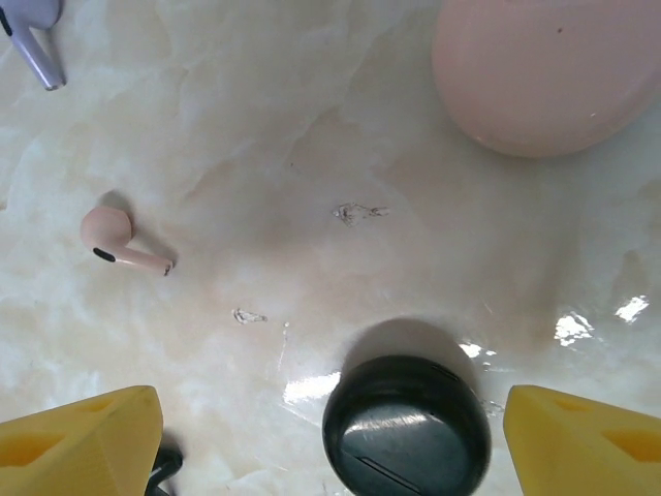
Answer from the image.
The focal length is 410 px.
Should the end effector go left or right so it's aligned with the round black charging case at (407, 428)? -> Right, no doubt.
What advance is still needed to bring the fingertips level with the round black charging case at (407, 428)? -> Looks like 0.5 in.
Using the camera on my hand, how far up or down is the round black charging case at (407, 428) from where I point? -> Roughly 0.8 in down.
